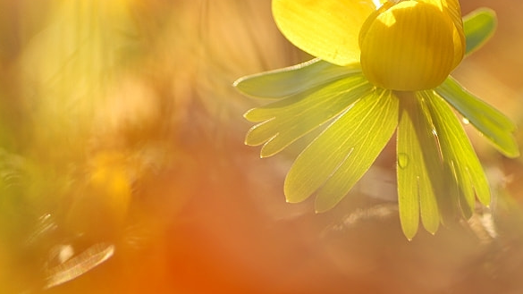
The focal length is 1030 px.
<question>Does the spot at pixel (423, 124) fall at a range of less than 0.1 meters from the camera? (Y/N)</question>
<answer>N</answer>
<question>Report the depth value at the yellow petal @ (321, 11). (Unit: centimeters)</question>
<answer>About 14.4 centimeters from the camera.</answer>
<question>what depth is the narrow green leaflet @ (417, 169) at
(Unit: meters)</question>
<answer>Looks like 0.148 meters.</answer>
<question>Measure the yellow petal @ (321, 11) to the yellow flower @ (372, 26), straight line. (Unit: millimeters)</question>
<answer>Close to 9 millimeters.</answer>
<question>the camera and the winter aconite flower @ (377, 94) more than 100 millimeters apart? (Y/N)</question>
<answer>Y</answer>
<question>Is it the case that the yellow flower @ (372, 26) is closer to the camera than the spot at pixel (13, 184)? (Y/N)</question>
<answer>Y</answer>
